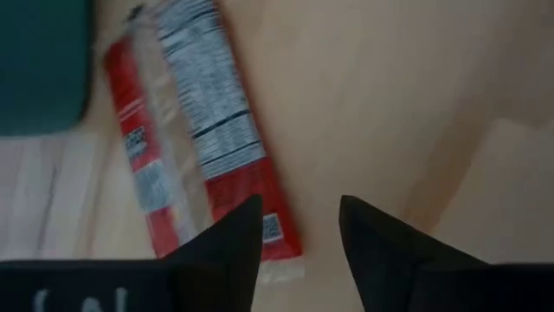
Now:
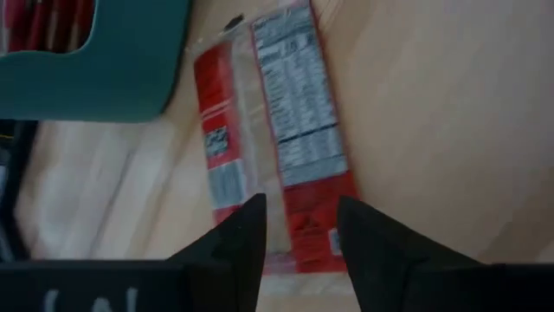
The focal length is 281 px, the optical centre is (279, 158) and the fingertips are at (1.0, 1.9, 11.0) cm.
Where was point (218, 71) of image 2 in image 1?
[126, 68]
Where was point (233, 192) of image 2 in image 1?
[159, 193]
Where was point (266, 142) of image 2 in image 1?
[182, 137]
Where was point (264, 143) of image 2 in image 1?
[181, 138]
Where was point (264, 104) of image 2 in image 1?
[175, 98]
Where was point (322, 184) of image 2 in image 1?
[242, 173]
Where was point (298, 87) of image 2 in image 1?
[205, 76]
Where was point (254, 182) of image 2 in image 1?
[176, 180]
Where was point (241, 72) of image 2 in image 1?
[148, 66]
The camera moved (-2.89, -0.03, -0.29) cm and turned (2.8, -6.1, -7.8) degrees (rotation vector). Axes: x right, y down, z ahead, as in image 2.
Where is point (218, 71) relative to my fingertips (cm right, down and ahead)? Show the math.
In image 1: (126, 68)
Lens distortion: small
With the camera's turn undone = (126, 68) rotated by (-2.8, 6.1, 7.8) degrees = (176, 70)
Shift in x = 176 - 218 = -42 px
Pixels from centre = 176 - 279 = -103 px
Depth = (focal length × move right - pixels from centre × move ahead) / shift = (281 × (-2.89) - (-103) × (-0.29)) / (-42) = (-812.09 - 29.87) / (-42) = -841.96 / (-42) = 20.0 cm
Right of the camera = (x - centre x) × depth / focal length = (218 - 279) × 20.0 / 281 = -4.3 cm
Down from the camera = (y - centre y) × depth / focal length = (71 - 158) × 20.0 / 281 = -6.2 cm
From the fingertips = (right, down, depth) - fingertips = (-4.3, -6.2, 20.0) - (1.0, 1.9, 11.0) = (-5.3, -8.1, 9.0) cm
Is that point where the fingertips would close? no
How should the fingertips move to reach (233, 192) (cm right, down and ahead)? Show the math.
In image 1: (159, 193)
Lens distortion: small
With the camera's turn undone = (159, 193) rotated by (-2.8, 6.1, 7.8) degrees = (188, 191)
Shift in x = 188 - 233 = -45 px
Pixels from centre = 188 - 279 = -91 px
Depth = (focal length × move right - pixels from centre × move ahead) / shift = (281 × (-2.89) - (-91) × (-0.29)) / (-45) = (-812.09 - 26.39) / (-45) = -838.48 / (-45) = 18.6 cm
Right of the camera = (x - centre x) × depth / focal length = (233 - 279) × 18.6 / 281 = -3.0 cm
Down from the camera = (y - centre y) × depth / focal length = (192 - 158) × 18.6 / 281 = 2.3 cm
From the fingertips = (right, down, depth) - fingertips = (-3.0, 2.3, 18.6) - (1.0, 1.9, 11.0) = (-4.0, 0.4, 7.6) cm
Is that point where the fingertips would close? no
